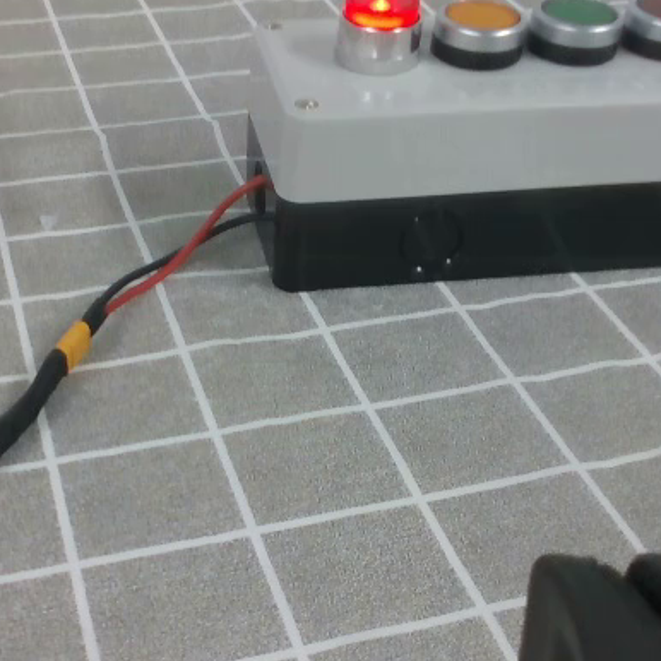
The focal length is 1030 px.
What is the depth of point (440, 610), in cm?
26.2
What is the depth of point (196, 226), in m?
0.390
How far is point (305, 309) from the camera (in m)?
0.353
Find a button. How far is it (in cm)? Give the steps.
Location: (480, 33)
Edges: (434, 35), (524, 35)
Span in the image = 524 − 434 = 90 px
Actual span ≈ 2.8 cm
Distance = focal length × actual span / span in the image = 1030 × 2.8 / 90 = 32.0 cm
